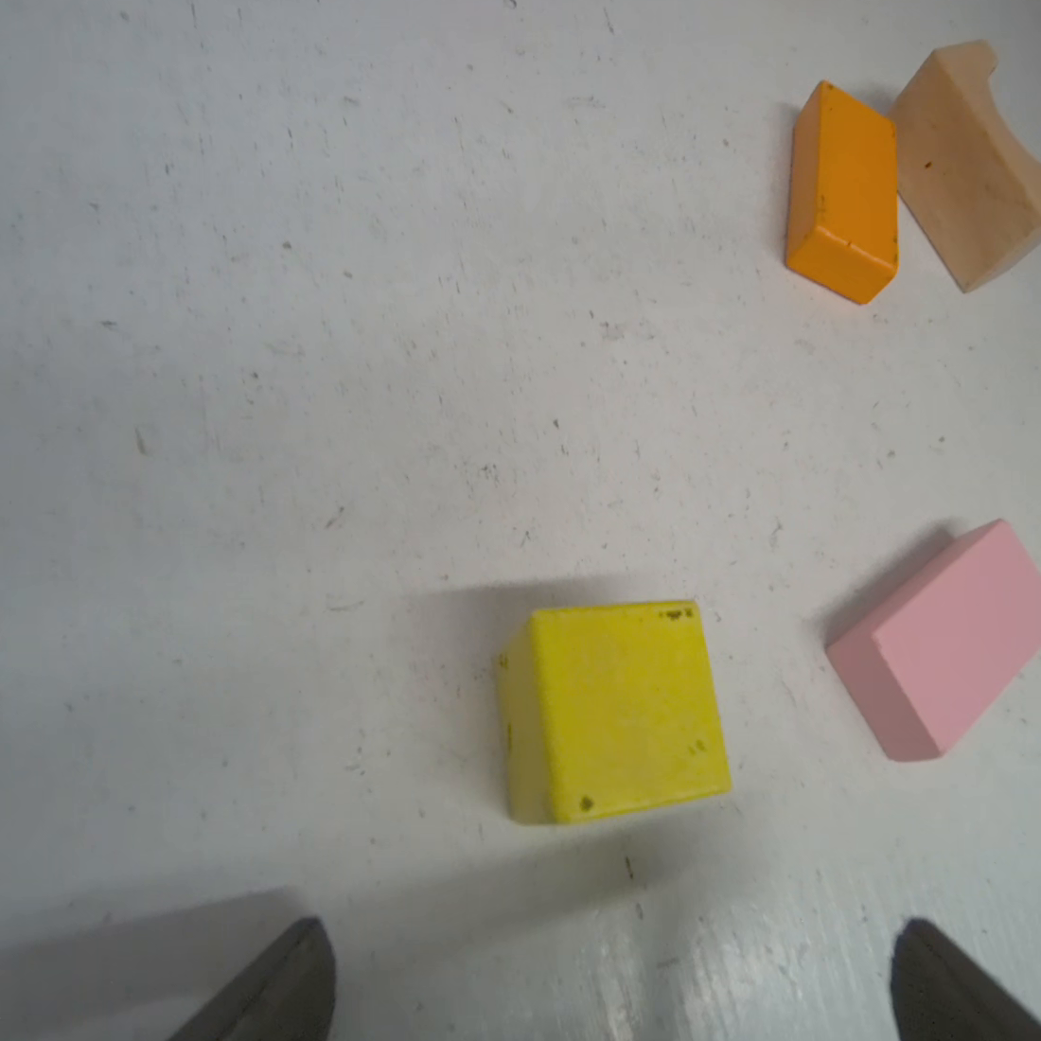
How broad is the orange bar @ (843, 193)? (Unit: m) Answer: 0.031 meters
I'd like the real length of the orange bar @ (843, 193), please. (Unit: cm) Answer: 6.1 centimeters
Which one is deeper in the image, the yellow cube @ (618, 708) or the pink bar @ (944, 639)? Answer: the pink bar
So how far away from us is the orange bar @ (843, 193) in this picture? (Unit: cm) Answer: 17.5 centimeters
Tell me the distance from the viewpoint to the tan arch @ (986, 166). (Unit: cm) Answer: 18.9 centimeters
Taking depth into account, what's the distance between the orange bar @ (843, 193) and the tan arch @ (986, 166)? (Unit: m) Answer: 0.052 meters
